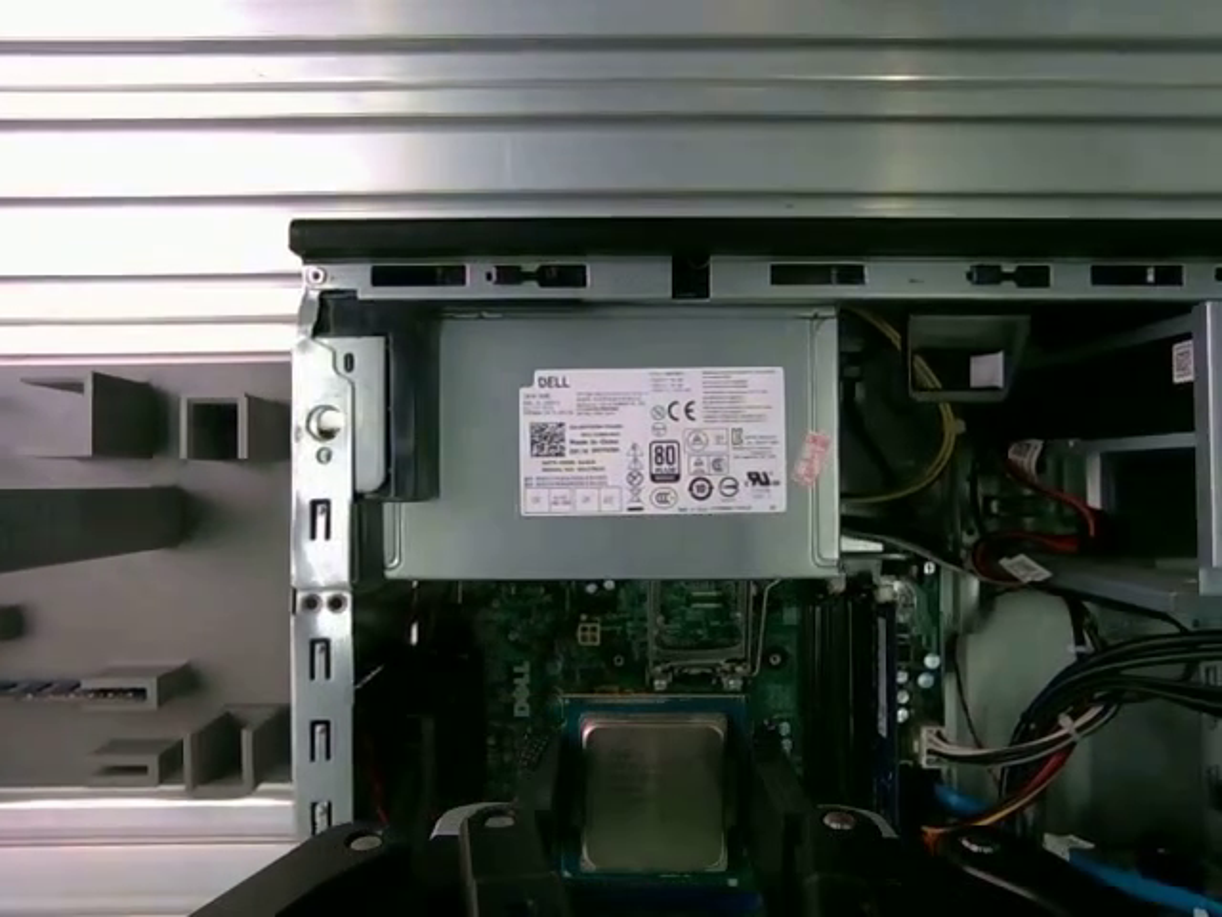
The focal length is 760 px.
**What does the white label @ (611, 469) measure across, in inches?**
1.7 inches.

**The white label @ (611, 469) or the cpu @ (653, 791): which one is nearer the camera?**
The cpu.

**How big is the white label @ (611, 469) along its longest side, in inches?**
3.1 inches.

